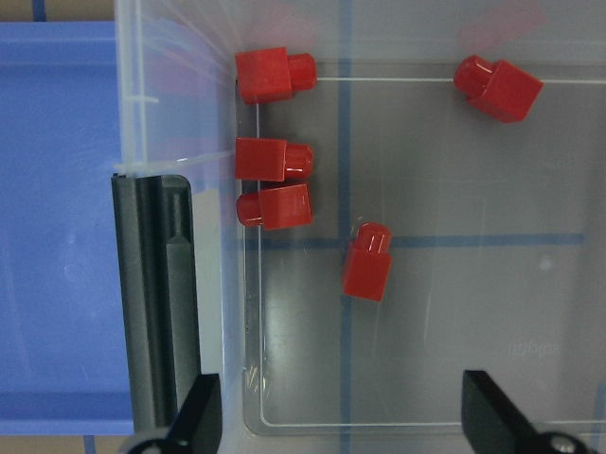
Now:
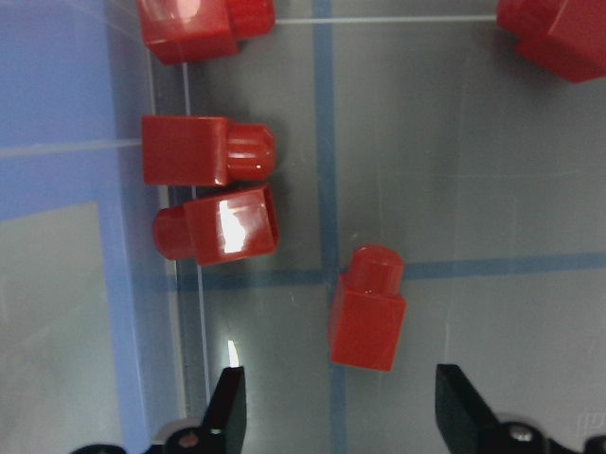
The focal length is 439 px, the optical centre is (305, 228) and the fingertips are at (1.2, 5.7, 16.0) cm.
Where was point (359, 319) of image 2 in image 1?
[362, 267]
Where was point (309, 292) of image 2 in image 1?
[329, 253]
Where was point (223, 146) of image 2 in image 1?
[283, 157]
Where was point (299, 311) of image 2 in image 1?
[323, 264]
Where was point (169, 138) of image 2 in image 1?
[252, 152]
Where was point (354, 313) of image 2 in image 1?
[359, 263]
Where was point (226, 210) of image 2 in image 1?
[284, 196]
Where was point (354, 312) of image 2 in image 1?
[359, 263]
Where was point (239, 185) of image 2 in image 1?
[290, 181]
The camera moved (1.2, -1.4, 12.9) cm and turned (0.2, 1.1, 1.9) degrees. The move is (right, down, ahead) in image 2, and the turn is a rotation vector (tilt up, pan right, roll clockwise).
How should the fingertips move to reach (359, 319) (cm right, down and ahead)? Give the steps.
Match in image 1: (362, 267)
Lens distortion: small
Without the rotation = (362, 267) rotated by (-0.2, -1.1, -1.9) degrees = (355, 267)
Disparity in y = 267 - 319 = -52 px
Pixels from centre = 267 - 228 = 39 px
Depth = (focal length * move down - pixels from centre * move ahead) / disparity = (439 * (-1.4) - 39 * 12.9) / (-52) = (-614.6 - 503.1) / (-52) = -1117.7 / (-52) = 21.5 cm
Right of the camera = (x - centre x) * depth / focal length = (359 - 305) * 21.5 / 439 = 2.6 cm
Down from the camera = (y - centre y) * depth / focal length = (319 - 228) * 21.5 / 439 = 4.5 cm
From the fingertips = (right, down, depth) - fingertips = (2.6, 4.5, 21.5) - (1.2, 5.7, 16.0) = (1.4, -1.2, 5.5) cm
Between the fingers? no
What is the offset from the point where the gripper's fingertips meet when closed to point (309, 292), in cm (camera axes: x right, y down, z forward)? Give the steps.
Match in image 1: (329, 253)
Lens distortion: small
Without the rotation = (329, 253) rotated by (-0.2, -1.1, -1.9) degrees = (321, 254)
Disparity in y = 254 - 292 = -38 px
Pixels from centre = 254 - 228 = 26 px
Depth = (focal length * move down - pixels from centre * move ahead) / disparity = (439 * (-1.4) - 26 * 12.9) / (-38) = (-614.6 - 335.4) / (-38) = -950 / (-38) = 25.0 cm
Right of the camera = (x - centre x) * depth / focal length = (309 - 305) * 25.0 / 439 = 0.2 cm
Down from the camera = (y - centre y) * depth / focal length = (292 - 228) * 25.0 / 439 = 3.6 cm
From the fingertips = (right, down, depth) - fingertips = (0.2, 3.6, 25.0) - (1.2, 5.7, 16.0) = (-1.0, -2.1, 9.0) cm
Between the fingers? no
